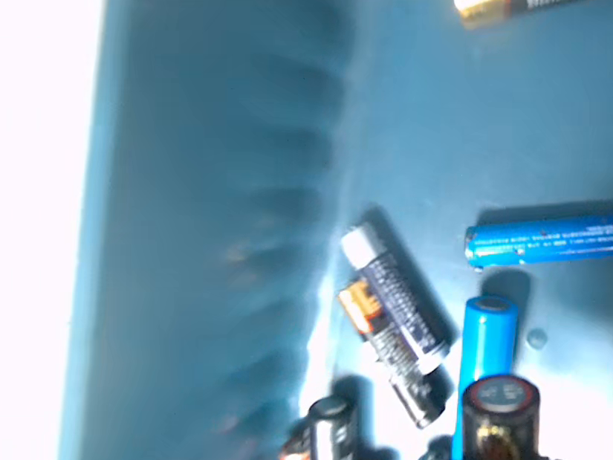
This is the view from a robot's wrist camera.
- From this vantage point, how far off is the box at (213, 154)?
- 4.6 inches
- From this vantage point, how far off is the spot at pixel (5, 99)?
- 8.2 inches
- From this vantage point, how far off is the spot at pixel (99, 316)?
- 4.3 inches
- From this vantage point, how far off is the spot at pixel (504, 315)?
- 4.7 inches
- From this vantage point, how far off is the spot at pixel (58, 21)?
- 7.5 inches
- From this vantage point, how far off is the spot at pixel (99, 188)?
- 4.0 inches
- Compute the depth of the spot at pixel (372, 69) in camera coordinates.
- 5.3 inches
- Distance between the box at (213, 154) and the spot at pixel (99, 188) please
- 0.9 inches
